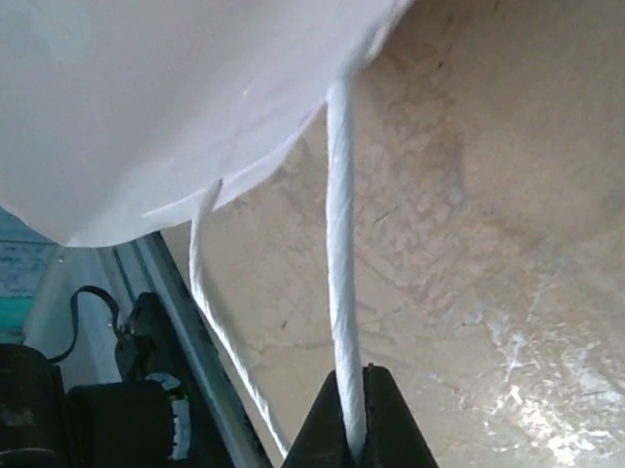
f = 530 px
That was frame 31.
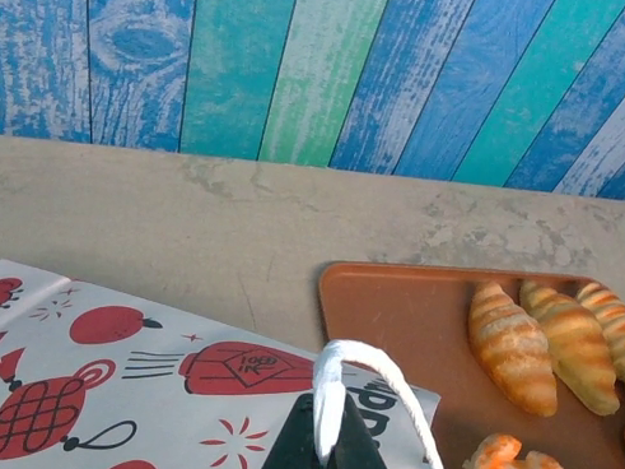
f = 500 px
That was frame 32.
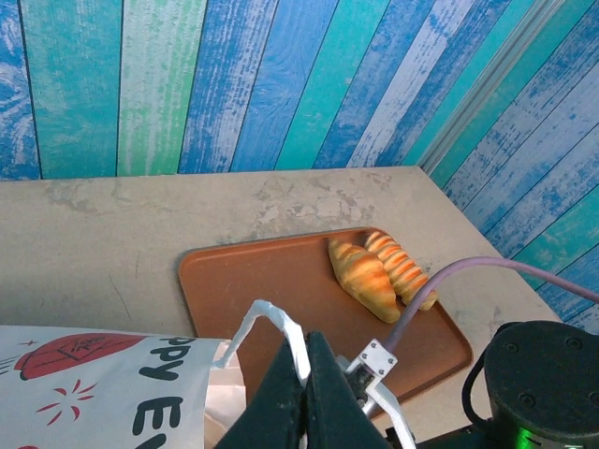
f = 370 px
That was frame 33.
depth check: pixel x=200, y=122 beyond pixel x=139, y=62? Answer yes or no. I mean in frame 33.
yes
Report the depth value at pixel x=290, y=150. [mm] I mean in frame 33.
705mm
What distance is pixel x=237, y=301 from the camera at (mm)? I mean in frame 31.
327mm
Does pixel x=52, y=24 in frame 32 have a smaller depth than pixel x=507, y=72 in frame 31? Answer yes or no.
no
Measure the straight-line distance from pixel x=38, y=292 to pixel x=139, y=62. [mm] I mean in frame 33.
297mm
